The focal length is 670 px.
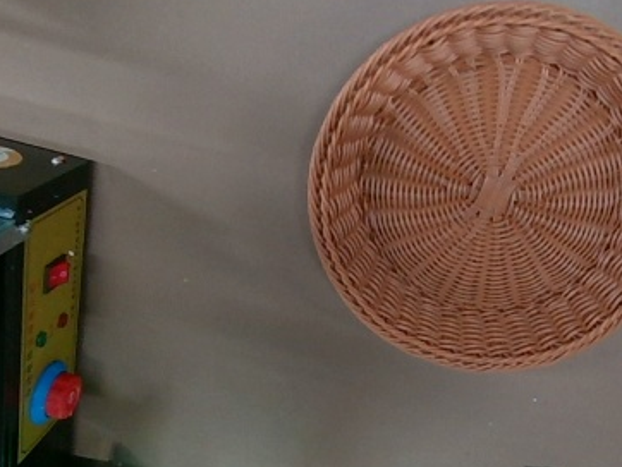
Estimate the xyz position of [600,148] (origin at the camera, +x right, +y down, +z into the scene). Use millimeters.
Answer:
(233, -69, 518)

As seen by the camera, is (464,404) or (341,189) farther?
(464,404)

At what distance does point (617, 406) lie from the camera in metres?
0.600

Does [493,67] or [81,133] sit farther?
[81,133]

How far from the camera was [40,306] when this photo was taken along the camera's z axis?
0.567 meters

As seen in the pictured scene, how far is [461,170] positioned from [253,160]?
0.581 ft

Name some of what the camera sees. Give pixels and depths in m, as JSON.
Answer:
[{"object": "basket", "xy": [500, 184], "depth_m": 0.540}]

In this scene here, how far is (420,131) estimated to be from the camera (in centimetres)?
53.8

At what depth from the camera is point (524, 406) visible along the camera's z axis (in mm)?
617

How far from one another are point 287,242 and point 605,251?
0.276m

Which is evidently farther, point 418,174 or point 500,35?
point 418,174

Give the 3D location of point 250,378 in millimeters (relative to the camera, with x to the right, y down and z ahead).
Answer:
(-59, 143, 658)

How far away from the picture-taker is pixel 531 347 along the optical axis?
1.793 ft

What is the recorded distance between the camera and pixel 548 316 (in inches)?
21.80

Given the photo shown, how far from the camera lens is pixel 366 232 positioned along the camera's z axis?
0.572 m

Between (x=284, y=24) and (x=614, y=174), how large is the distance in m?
0.291

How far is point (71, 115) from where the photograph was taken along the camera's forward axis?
0.598m

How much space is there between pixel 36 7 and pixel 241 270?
272 millimetres
